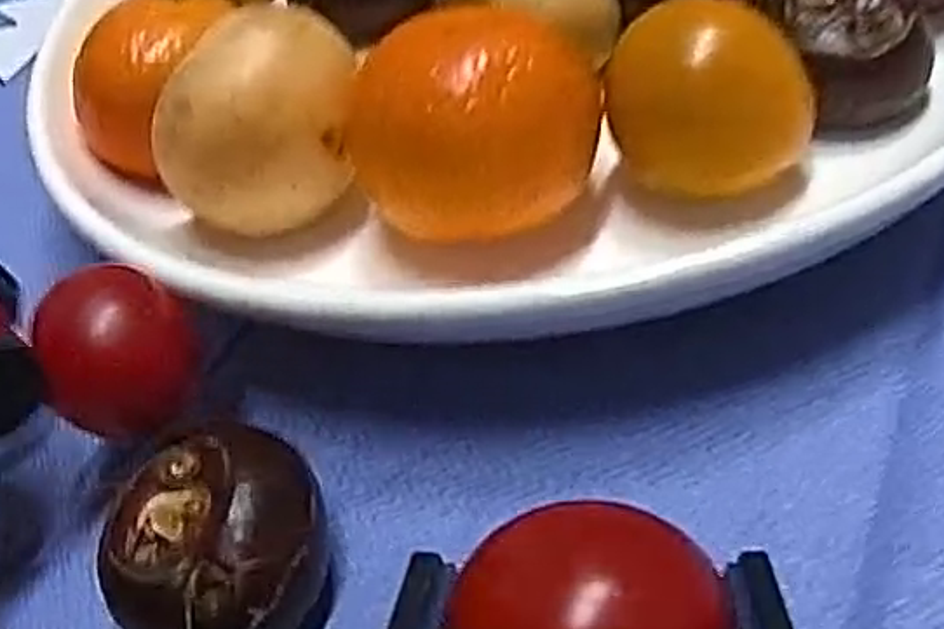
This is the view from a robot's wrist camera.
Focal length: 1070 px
Operator: Which way, rightward or leftward in the camera's view, must the orange at pixel (471, 115) be slid to knock into the dark brown fruit at pixel (218, 532)?
Robot: leftward
Operator: If the wrist camera were aimed at the orange at pixel (471, 115), which way should it pan to aim at the dark brown fruit at pixel (218, 532), left or right?
Robot: left
Operator: Which of the dark brown fruit at pixel (218, 532) or the orange at pixel (471, 115) would a wiper moving upward from the image's bottom border reach sooner?
Robot: the dark brown fruit
